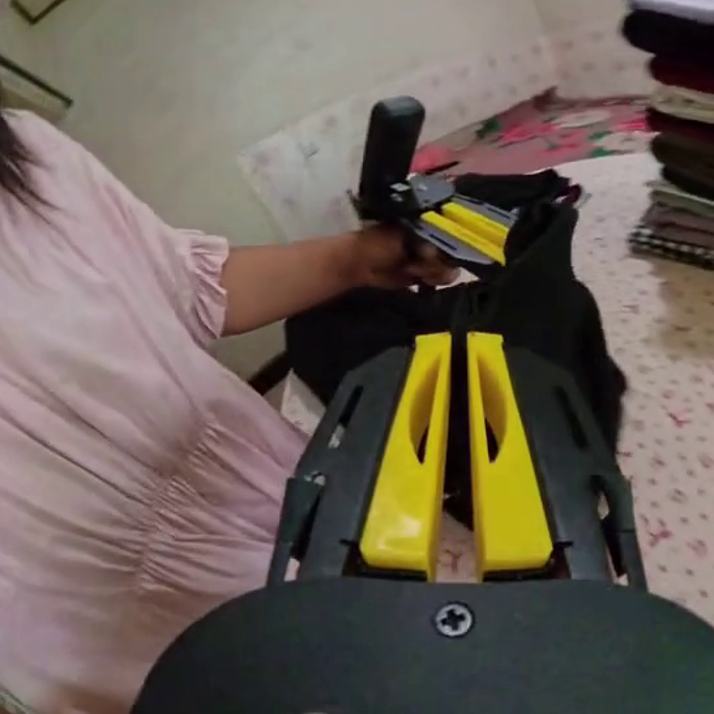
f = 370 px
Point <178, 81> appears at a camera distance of 148 centimeters.
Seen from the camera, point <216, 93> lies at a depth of 156 centimeters.
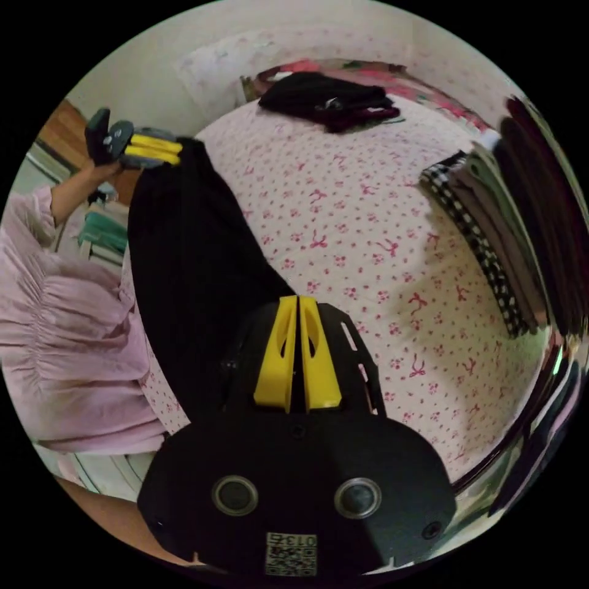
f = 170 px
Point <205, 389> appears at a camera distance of 19 centimeters.
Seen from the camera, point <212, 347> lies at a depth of 20 centimeters.
